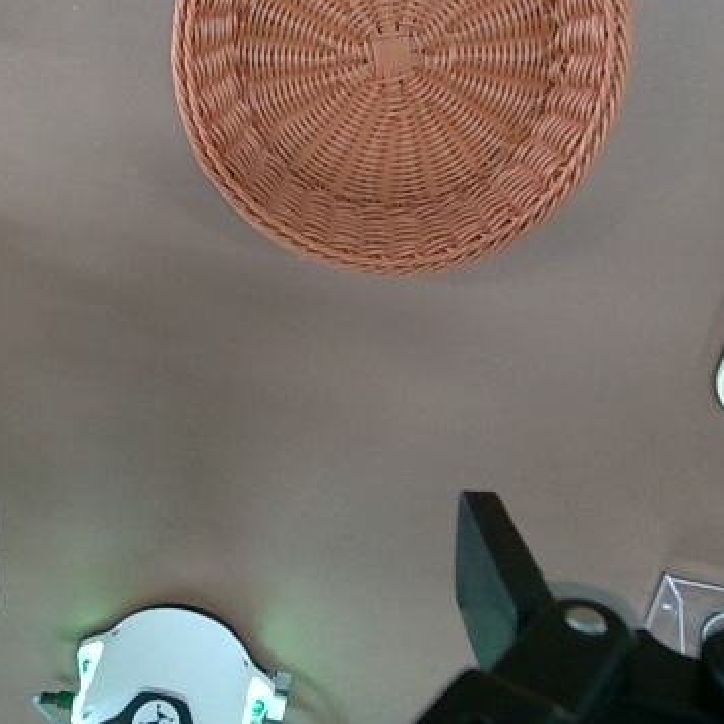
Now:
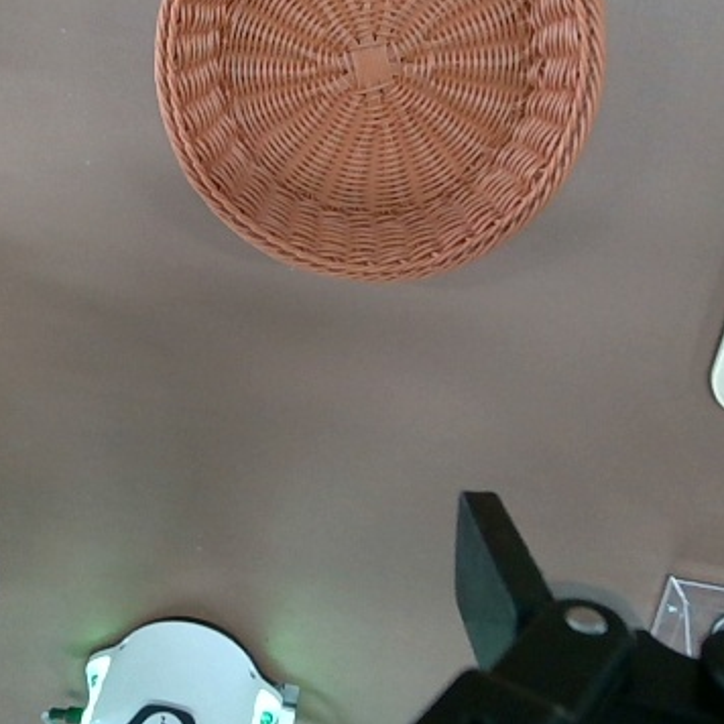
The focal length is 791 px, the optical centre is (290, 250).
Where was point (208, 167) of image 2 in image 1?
[222, 154]
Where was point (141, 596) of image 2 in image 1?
[135, 582]
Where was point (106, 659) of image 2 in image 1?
[99, 645]
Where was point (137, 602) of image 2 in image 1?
[130, 588]
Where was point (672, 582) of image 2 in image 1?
[666, 580]
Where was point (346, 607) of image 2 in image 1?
[342, 597]
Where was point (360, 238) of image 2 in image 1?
[374, 231]
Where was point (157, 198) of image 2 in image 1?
[166, 183]
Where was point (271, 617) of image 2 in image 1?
[266, 605]
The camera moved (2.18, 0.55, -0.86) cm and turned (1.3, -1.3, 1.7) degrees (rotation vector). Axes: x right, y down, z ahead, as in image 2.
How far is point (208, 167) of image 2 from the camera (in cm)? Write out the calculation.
Match in image 1: (222, 154)
Lens distortion: small
Corrected for the turn = (222, 154) rotated by (-1.3, 1.3, -1.7) degrees = (238, 174)
Disparity in x = 238 - 208 = 30 px
Pixels from centre = 238 - 290 = -52 px
Depth = (focal length * move right - pixels from centre * move ahead) / disparity = (791 * 2.18 - (-52) * (-0.86)) / 30 = (1724.38 - 44.72) / 30 = 1679.66 / 30 = 56.0 cm
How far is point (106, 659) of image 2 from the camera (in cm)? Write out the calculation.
Match in image 1: (99, 645)
Lens distortion: small
Corrected for the turn = (99, 645) rotated by (-1.3, 1.3, -1.7) degrees = (128, 671)
Disparity in x = 128 - 106 = 22 px
Pixels from centre = 128 - 290 = -162 px
Depth = (focal length * move right - pixels from centre * move ahead) / disparity = (791 * 2.18 - (-162) * (-0.86)) / 22 = (1724.38 - 139.32) / 22 = 1585.06 / 22 = 72.0 cm
